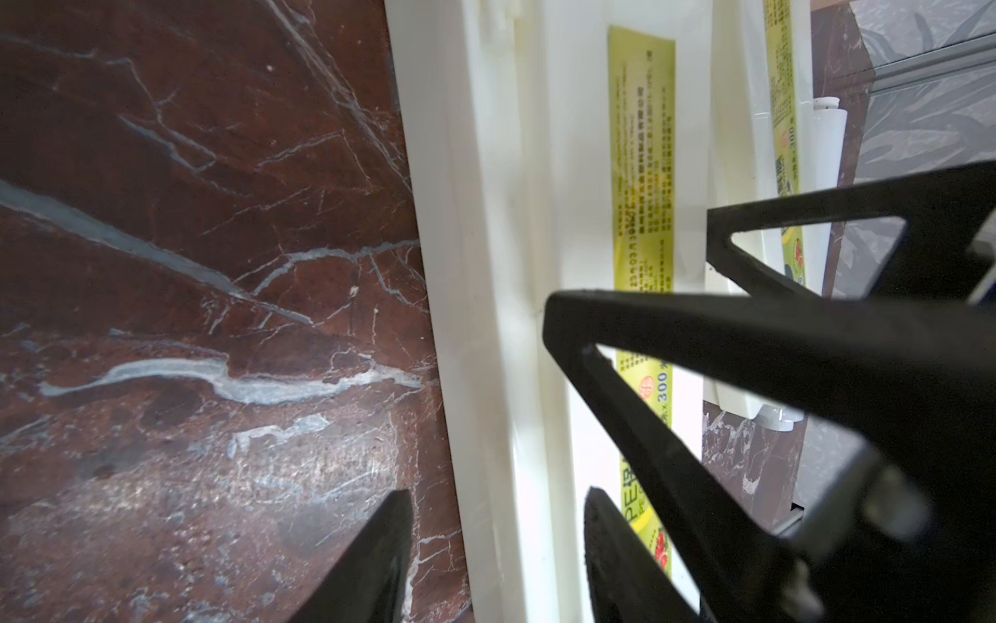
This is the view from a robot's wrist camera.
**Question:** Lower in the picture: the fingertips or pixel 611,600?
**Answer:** pixel 611,600

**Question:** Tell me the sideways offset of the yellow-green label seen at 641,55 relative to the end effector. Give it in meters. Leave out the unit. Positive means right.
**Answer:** 0.043

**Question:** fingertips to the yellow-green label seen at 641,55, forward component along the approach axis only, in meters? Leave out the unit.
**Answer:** 0.061

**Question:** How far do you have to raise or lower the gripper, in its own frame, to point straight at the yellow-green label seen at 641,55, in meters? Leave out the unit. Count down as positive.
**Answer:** -0.104

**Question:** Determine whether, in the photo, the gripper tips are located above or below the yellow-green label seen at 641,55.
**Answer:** below

